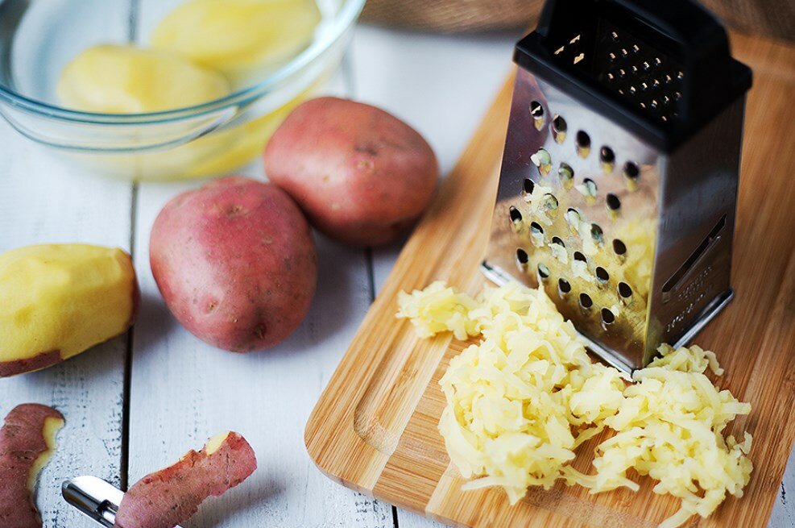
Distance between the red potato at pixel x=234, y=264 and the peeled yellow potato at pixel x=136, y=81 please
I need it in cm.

About 13.1 cm, straight-line.

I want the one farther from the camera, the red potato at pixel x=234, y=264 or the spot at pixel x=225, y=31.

The more distant is the spot at pixel x=225, y=31.

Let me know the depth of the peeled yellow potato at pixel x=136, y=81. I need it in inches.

I'd say 26.6 in.

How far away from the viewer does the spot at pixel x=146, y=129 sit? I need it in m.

0.652 m or so.

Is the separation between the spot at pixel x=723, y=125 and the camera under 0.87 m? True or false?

True

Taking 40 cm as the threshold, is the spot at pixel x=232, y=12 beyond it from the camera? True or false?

True

